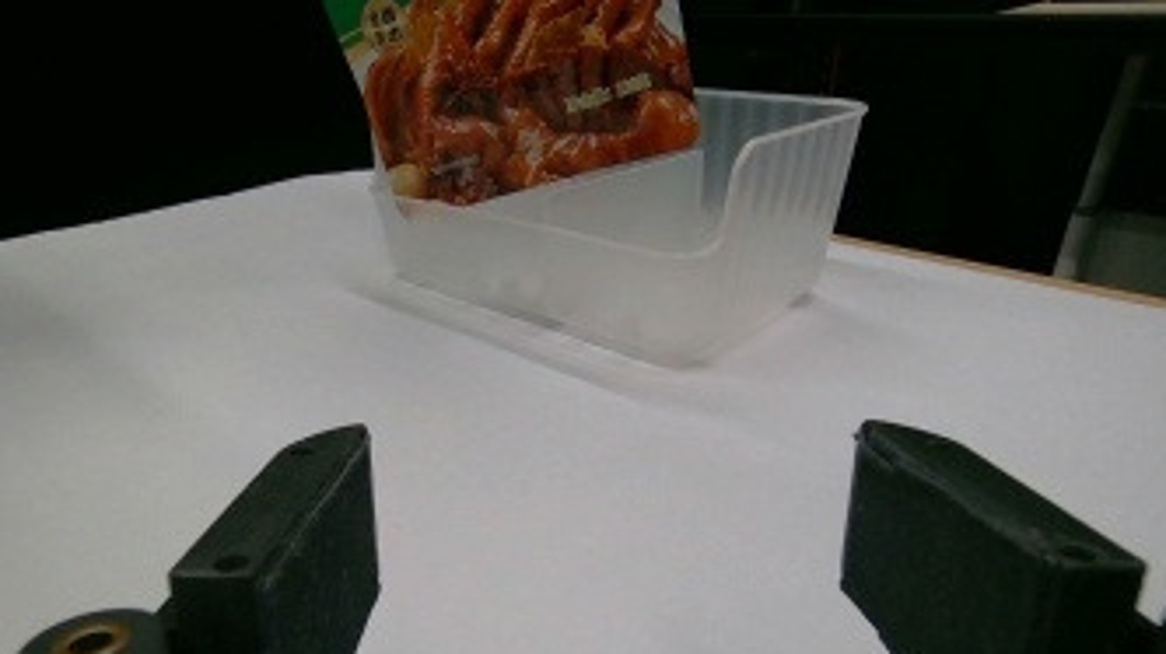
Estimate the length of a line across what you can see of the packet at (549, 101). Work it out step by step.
True span ≈ 16.5 cm
Endpoints: (365, 101), (691, 101)
Apparent span = 691 - 365 = 326 px
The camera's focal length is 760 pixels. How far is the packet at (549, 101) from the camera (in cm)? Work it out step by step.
Distance = focal length * true span / apparent span = 760 * 16.5 / 326 = 38.5 cm
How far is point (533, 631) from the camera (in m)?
0.202
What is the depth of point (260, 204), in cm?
59.8
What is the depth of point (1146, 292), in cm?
141.5
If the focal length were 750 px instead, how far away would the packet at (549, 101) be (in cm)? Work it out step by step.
Distance = focal length * true span / apparent span = 750 * 16.5 / 326 = 38.0 cm
